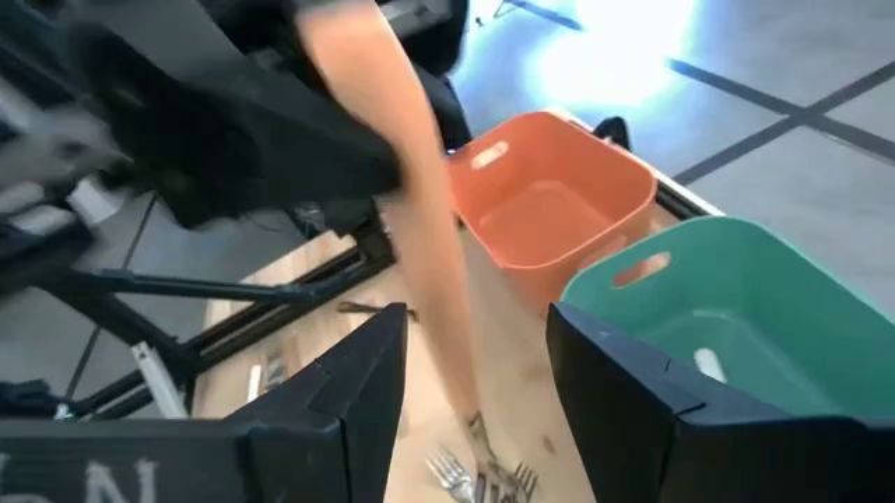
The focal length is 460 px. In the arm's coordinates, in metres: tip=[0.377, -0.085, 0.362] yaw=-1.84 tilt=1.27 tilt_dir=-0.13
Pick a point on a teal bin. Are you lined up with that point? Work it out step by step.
Teal bin: pixel (744, 312)
Where the gripper would land if lowered vertically: (491, 328)
Gap right in the image ≈ 0.158 m
Gap up in the image ≈ 0.229 m
Image right, in the arm's axes = (cos(yaw), sin(yaw)) = (cos(-1.84), sin(-1.84)) = (-0.266, -0.964)
Image up, in the arm's axes = (-sin(yaw), cos(yaw)) = (0.964, -0.266)
Move = gap right × image right + gap up × image up = 0.158 × (-0.266, -0.964) + 0.229 × (0.964, -0.266) = (0.179, -0.213) m
Target = tip + move = (0.377, -0.085) + (0.179, -0.213) = (0.556, -0.298) m
Length of the move = √(0.179² + (-0.213)²) = 0.278 m
Lined up (within 0.02 m)? 0.278 ≥ 0.02, so no
